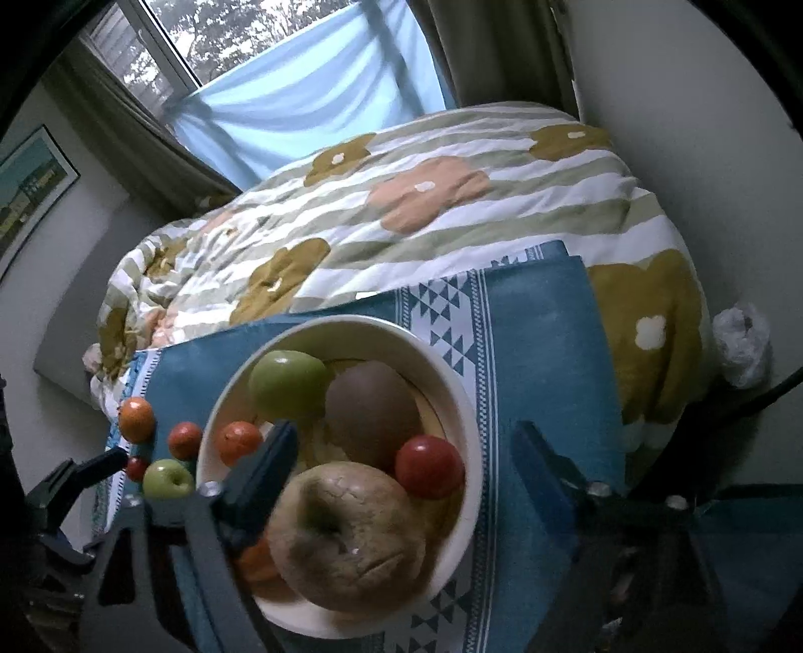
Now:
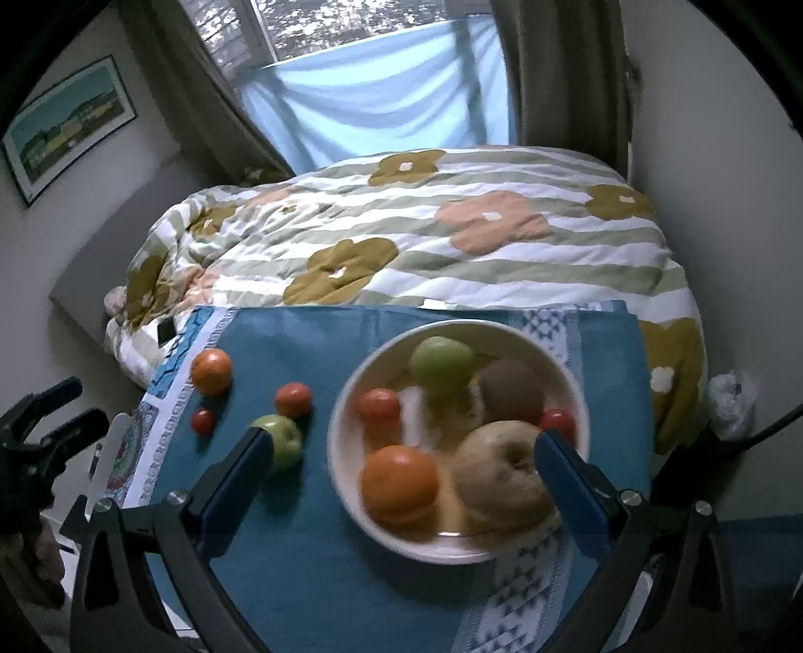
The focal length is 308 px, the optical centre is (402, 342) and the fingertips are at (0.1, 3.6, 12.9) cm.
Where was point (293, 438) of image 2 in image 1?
[182, 482]
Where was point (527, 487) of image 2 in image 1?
[336, 573]
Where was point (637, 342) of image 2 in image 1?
[583, 295]
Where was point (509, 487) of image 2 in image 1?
[307, 571]
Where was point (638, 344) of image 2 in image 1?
[586, 299]
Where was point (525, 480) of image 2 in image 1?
[333, 562]
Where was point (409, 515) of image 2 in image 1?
[260, 572]
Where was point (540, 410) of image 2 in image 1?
[413, 432]
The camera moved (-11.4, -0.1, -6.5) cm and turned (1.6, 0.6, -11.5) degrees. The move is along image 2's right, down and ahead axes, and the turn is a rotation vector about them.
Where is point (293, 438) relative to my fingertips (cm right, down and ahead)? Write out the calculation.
Match in image 1: (182, 482)
Lens distortion: too large to triangulate
Depth by eye ≈ 25.3 cm
Right of the camera ≈ -9.8 cm
Down from the camera ≈ 8.6 cm
Offset = (right, down, depth) - fingertips = (-9.8, 8.6, 25.3) - (0.1, 3.6, 12.9) = (-9.9, 5.0, 12.4) cm
If I closed now, would that point be between the fingertips? no
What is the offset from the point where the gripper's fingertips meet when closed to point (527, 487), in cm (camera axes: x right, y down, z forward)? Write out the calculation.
Match in image 1: (336, 573)
Lens distortion: too large to triangulate
Depth by eye ≈ 15.0 cm
Right of the camera ≈ 7.1 cm
Down from the camera ≈ 8.2 cm
Offset = (right, down, depth) - fingertips = (7.1, 8.2, 15.0) - (0.1, 3.6, 12.9) = (7.0, 4.6, 2.1) cm
If I closed now, would that point be between the fingertips? no
